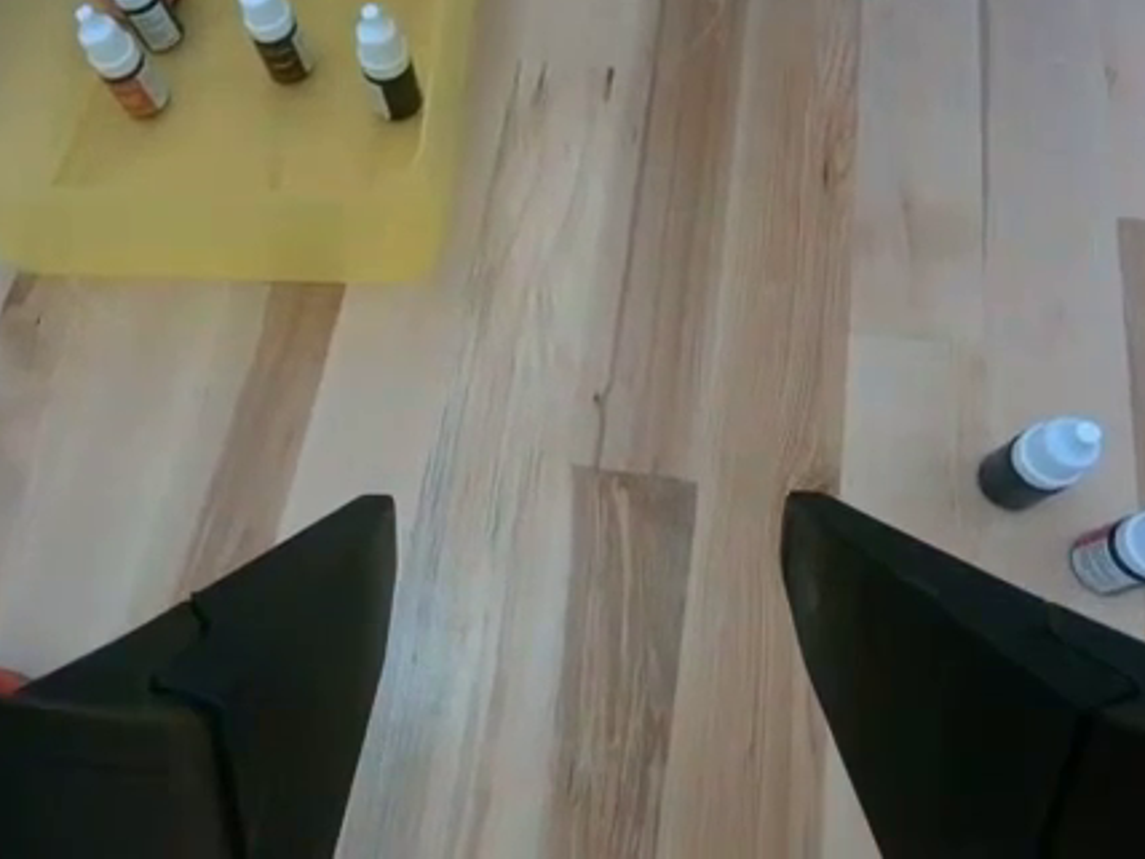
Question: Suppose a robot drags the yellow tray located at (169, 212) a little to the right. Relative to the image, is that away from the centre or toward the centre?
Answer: toward the centre

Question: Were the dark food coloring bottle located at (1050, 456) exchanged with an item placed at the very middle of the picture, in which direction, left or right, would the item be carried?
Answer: right

